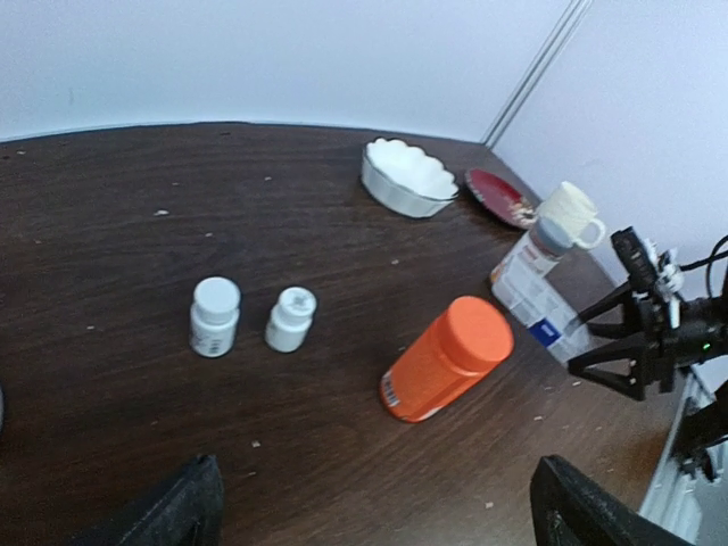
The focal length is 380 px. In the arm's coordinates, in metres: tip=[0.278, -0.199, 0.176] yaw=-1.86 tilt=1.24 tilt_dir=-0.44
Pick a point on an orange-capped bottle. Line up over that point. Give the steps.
Orange-capped bottle: at (469, 340)
Where the gripper would land: (274, 537)
Offset right in the image ≈ 0.087 m
Offset up in the image ≈ 0.112 m
Image right, in the arm's axes = (cos(yaw), sin(yaw)) = (cos(-1.86), sin(-1.86)) = (-0.285, -0.958)
Image up, in the arm's axes = (-sin(yaw), cos(yaw)) = (0.958, -0.285)
Move = offset right * image right + offset up * image up = 0.087 * (-0.285, -0.958) + 0.112 * (0.958, -0.285) = (0.083, -0.115) m
New position = tip + move = (0.278, -0.199) + (0.083, -0.115) = (0.361, -0.314) m
Length of the move = sqrt(0.083^2 + (-0.115)^2) = 0.142 m
Lined up already (within 0.02 m)? 0.142 >= 0.02, so no
